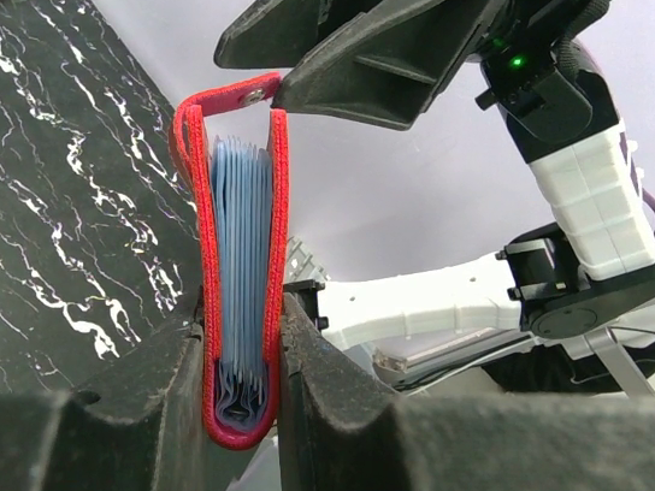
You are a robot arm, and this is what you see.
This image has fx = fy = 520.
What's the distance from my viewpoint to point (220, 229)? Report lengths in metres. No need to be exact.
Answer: 0.12 m.
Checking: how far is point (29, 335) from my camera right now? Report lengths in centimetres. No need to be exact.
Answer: 44 cm.
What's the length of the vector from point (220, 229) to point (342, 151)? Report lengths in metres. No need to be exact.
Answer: 0.68 m.
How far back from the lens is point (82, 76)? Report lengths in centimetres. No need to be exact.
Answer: 66 cm.
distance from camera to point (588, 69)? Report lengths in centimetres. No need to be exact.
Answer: 32 cm.
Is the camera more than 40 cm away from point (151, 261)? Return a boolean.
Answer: True
